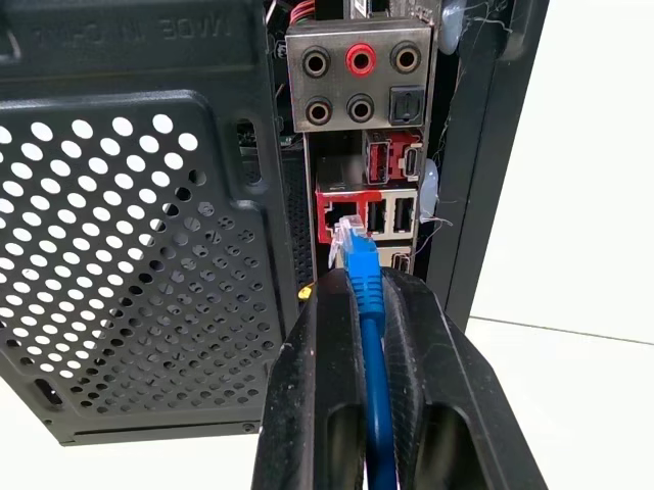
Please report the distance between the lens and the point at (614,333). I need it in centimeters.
24.2

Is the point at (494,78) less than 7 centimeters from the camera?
No

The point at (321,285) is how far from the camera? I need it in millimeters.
83

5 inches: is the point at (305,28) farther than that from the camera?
No

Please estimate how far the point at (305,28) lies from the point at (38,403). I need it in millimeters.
188

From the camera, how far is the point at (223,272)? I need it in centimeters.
13.6

